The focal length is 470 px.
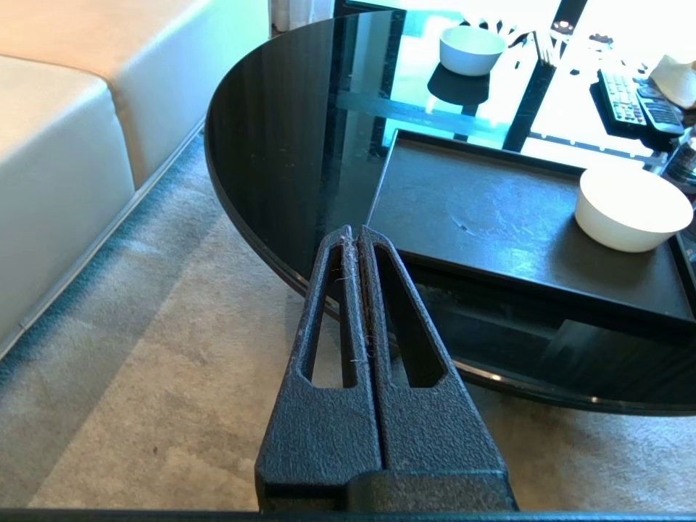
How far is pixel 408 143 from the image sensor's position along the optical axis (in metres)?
0.674

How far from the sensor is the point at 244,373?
2.897 ft

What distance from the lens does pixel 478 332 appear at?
0.461 m

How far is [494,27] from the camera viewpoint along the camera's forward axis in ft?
3.420

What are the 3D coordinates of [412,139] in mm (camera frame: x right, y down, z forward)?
(90, -172, 681)

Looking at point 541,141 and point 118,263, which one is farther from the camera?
point 118,263

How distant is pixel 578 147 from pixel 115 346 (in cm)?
88.6

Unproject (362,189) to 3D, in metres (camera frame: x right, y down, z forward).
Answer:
(0.016, -0.090, 0.602)

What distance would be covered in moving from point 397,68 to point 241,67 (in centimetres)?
27.9

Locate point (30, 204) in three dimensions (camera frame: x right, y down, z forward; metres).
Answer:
(-0.484, -0.086, 0.684)

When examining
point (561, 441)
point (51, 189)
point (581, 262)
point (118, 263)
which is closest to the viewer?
point (581, 262)

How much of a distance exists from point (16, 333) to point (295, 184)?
1.767ft

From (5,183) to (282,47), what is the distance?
20.03 inches

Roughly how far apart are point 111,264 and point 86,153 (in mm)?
330

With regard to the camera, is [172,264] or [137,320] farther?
[172,264]

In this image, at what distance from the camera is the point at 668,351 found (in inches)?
18.46

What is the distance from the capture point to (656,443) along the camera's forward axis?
2.902 ft

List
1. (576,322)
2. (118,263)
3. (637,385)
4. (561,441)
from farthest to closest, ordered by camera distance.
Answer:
(118,263) → (561,441) → (576,322) → (637,385)

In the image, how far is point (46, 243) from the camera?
74.5 centimetres

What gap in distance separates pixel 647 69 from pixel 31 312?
3.932ft

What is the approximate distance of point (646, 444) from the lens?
880 mm

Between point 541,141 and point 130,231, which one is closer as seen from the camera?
point 541,141

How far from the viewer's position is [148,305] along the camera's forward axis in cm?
97.2
